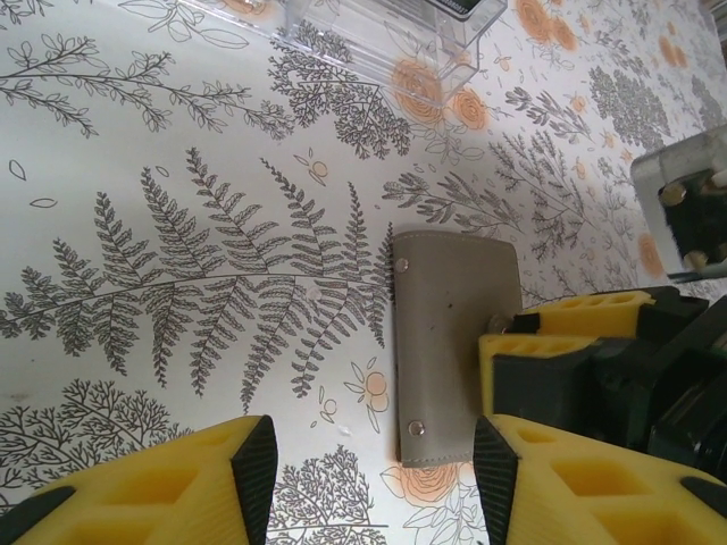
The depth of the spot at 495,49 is 12.1 in.
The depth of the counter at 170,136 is 6.6 in.
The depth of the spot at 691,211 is 4.8 in.
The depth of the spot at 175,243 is 6.3 in.
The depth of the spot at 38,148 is 5.6 in.
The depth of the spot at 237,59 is 7.5 in.
